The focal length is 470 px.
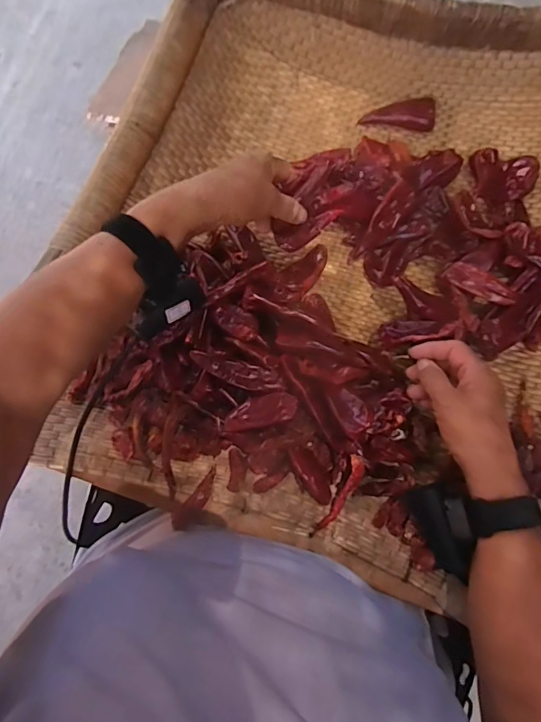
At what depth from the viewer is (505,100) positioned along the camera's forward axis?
0.562 metres

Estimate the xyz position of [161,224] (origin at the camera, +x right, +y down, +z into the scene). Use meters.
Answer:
(-0.084, -0.105, 0.359)

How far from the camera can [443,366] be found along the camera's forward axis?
453 millimetres

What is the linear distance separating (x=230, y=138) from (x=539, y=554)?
551mm

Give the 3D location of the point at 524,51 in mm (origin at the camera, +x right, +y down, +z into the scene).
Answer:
(281, -342, 518)

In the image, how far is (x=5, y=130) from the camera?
1.286 meters

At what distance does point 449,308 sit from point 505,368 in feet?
0.283

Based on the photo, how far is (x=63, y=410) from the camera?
44.8cm

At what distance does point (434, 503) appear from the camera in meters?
0.397

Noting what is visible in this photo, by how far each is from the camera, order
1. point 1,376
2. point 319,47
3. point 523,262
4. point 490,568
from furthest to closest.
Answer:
1. point 319,47
2. point 523,262
3. point 490,568
4. point 1,376

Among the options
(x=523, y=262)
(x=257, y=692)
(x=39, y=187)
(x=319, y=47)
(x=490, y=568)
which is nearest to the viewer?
(x=257, y=692)

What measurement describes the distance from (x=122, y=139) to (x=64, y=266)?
251 millimetres

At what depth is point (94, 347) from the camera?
1.131 feet

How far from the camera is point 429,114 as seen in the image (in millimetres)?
570

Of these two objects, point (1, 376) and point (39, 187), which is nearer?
point (1, 376)

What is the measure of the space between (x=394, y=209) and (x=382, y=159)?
0.094m

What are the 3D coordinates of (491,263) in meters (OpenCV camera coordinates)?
(0.238, -0.105, 0.506)

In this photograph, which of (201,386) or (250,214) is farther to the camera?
(201,386)

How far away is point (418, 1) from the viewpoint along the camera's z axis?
1.642 feet

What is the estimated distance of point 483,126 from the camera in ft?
1.900

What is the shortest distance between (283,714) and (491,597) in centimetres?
20.2

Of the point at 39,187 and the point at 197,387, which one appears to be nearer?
the point at 197,387

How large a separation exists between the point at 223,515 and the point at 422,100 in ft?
1.744
